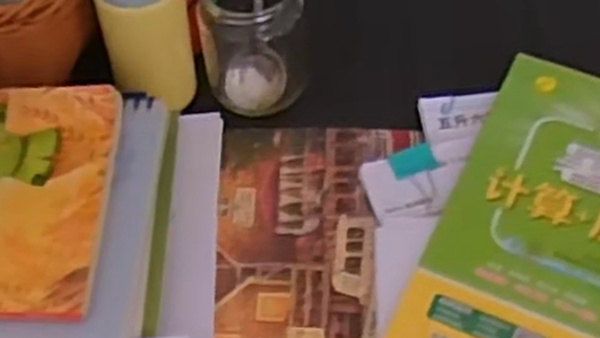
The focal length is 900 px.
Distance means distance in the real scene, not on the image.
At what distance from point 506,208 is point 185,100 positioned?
251 millimetres

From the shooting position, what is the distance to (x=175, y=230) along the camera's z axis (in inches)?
24.14

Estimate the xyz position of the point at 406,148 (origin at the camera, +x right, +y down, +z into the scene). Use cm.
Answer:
(7.8, -1.5, 66.1)

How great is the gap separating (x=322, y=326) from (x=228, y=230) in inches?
3.78

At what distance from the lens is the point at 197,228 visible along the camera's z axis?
61.9 centimetres

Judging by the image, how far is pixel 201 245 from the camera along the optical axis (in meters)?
0.614

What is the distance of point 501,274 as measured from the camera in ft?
1.911

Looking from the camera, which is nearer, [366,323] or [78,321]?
[78,321]

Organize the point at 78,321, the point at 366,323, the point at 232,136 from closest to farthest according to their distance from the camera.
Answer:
the point at 78,321, the point at 366,323, the point at 232,136

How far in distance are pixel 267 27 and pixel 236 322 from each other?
0.669ft

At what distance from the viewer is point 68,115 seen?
0.602 meters

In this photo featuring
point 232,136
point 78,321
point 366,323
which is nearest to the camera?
point 78,321

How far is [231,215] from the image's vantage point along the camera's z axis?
2.098ft

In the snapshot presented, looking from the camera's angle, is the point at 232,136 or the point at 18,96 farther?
the point at 232,136

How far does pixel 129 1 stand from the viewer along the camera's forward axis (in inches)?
23.33

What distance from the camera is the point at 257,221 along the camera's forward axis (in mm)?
638

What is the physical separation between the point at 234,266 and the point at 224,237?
0.023 m

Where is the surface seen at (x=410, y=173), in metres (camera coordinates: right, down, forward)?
(0.079, 0.003, 0.643)

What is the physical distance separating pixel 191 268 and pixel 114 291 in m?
0.067

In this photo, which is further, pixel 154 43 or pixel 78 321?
pixel 154 43

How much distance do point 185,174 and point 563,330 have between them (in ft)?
0.890

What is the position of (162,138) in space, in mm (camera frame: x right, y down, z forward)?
(-95, -21, 615)

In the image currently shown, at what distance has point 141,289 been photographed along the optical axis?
1.860ft
